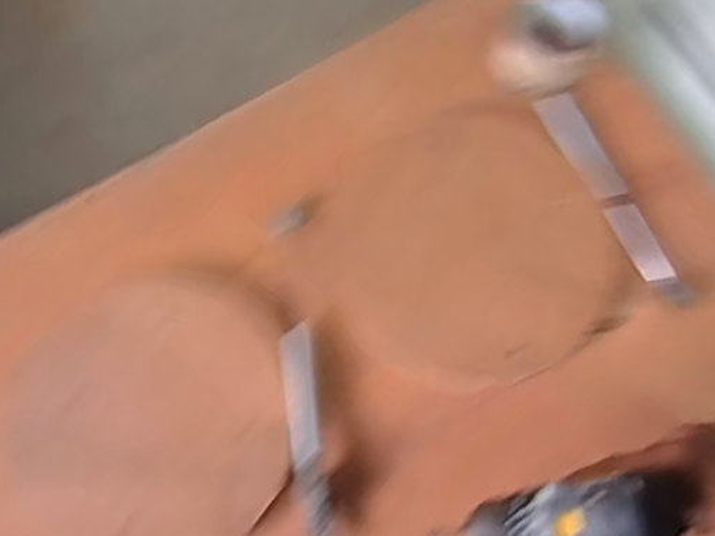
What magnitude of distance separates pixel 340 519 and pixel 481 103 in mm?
409

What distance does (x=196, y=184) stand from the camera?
768mm

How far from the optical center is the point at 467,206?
29.30 inches

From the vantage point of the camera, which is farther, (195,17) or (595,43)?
(195,17)

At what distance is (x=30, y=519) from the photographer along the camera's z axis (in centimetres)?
67.0

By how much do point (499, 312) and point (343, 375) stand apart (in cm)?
15.4

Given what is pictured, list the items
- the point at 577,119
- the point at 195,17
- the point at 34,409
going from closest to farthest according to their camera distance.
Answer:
the point at 34,409
the point at 577,119
the point at 195,17

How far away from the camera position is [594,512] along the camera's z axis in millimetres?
469

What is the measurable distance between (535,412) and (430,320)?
12.6cm

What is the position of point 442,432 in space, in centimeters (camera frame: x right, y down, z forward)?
(7.5, 14.6, 69.5)

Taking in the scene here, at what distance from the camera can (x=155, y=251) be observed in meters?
0.73

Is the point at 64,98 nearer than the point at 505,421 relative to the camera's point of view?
No

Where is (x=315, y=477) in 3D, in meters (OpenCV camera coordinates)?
(-0.036, 0.180, 0.678)

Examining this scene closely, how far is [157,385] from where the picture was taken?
70.1cm

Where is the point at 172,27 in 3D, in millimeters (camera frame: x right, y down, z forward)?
(-354, -462, 1562)

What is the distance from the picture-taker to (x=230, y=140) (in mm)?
796

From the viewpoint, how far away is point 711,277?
722 millimetres

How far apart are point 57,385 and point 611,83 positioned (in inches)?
22.62

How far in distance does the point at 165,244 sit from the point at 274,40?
2.965 ft

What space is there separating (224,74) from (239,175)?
2.853 feet

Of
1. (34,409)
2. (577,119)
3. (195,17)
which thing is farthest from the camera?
(195,17)

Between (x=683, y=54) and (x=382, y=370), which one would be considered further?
(x=683, y=54)

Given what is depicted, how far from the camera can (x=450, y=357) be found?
703mm
